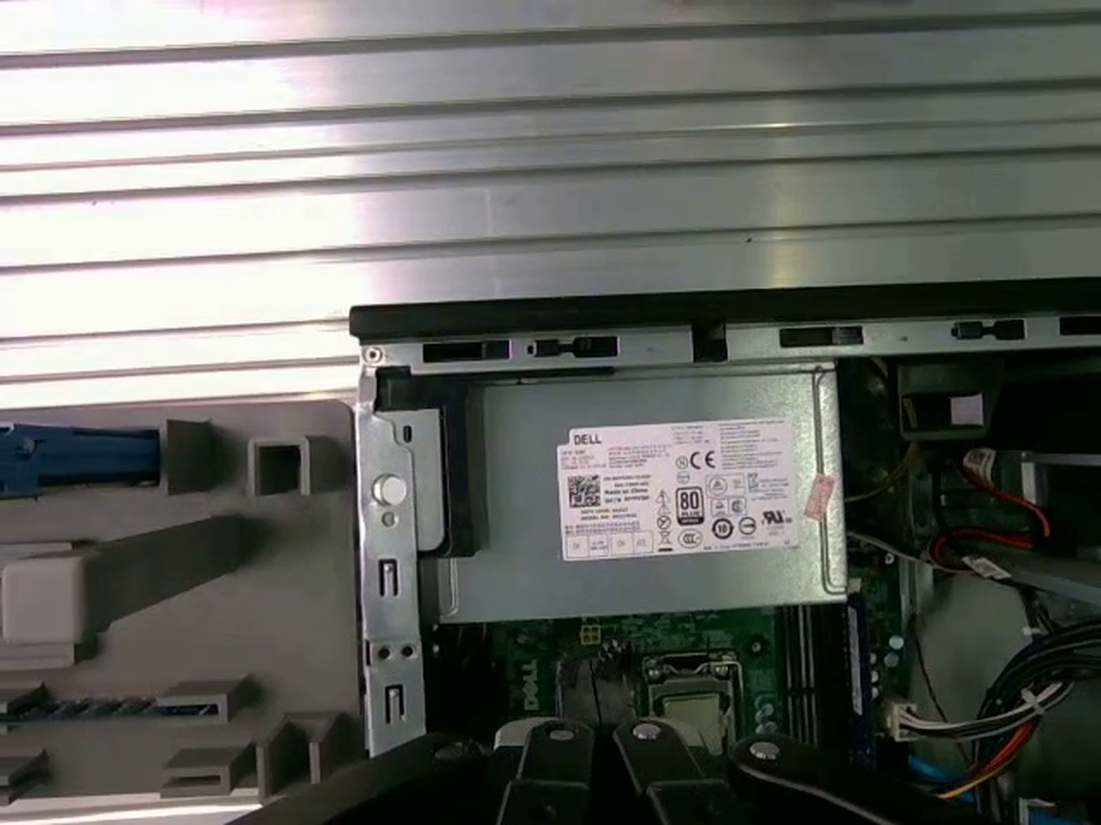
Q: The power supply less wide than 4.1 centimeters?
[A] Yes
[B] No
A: B
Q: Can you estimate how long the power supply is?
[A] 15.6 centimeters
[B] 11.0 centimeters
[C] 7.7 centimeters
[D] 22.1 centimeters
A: B
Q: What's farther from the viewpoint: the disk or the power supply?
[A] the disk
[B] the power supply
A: A
